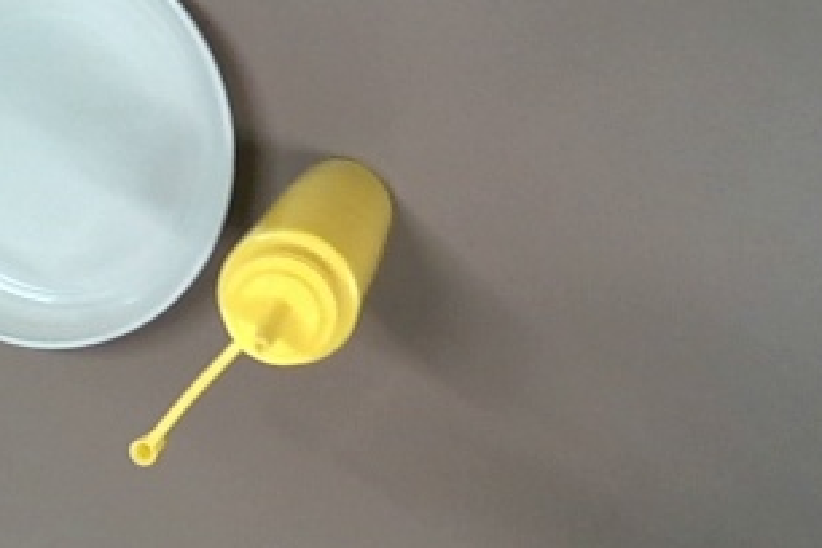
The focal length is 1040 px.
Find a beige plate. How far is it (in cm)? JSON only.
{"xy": [33, 130], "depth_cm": 49.7}
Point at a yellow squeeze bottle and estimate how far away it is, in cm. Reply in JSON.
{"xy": [304, 267], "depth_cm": 33.4}
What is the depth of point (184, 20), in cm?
44.4
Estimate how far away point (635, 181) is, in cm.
44.6
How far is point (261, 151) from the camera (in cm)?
48.0
